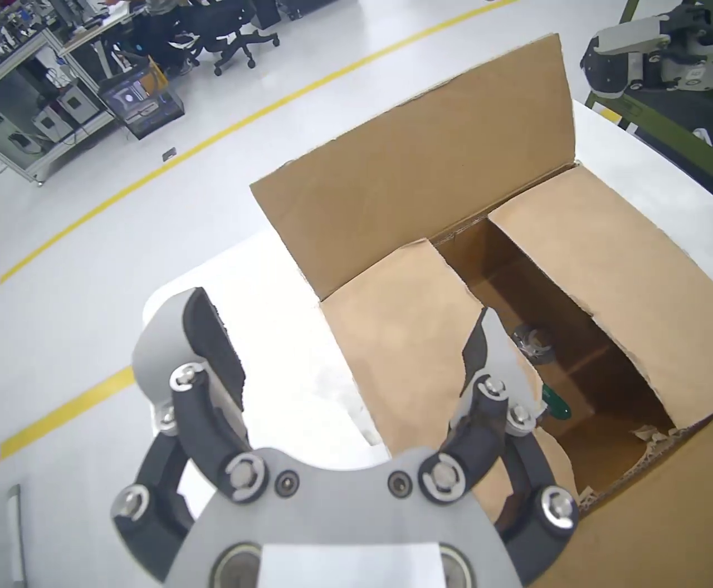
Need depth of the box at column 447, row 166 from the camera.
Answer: 24.0 centimeters
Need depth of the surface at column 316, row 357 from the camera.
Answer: 41.0 centimeters
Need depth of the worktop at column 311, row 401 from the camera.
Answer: 38.4 centimeters
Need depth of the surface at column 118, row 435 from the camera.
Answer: 107.9 centimeters
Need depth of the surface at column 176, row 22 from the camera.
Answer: 226.0 centimeters
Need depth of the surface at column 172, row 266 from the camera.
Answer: 143.4 centimeters
